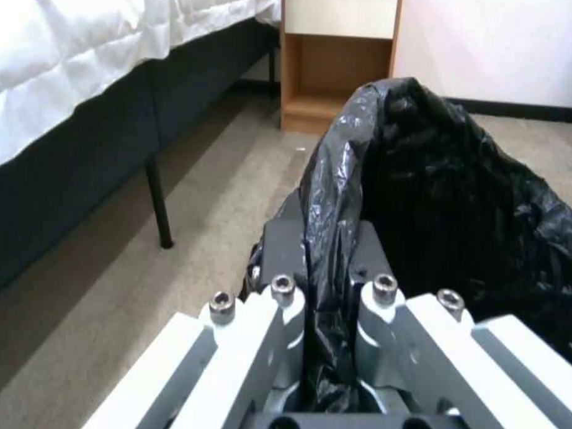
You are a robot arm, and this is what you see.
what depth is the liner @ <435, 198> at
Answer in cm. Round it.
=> 20 centimetres
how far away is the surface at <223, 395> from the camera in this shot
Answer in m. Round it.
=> 0.06 metres
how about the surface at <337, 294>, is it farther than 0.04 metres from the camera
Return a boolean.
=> true
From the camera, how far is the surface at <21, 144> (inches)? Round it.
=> 11 inches
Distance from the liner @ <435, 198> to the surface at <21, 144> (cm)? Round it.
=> 36 centimetres
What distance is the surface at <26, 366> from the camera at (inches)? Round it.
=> 20 inches
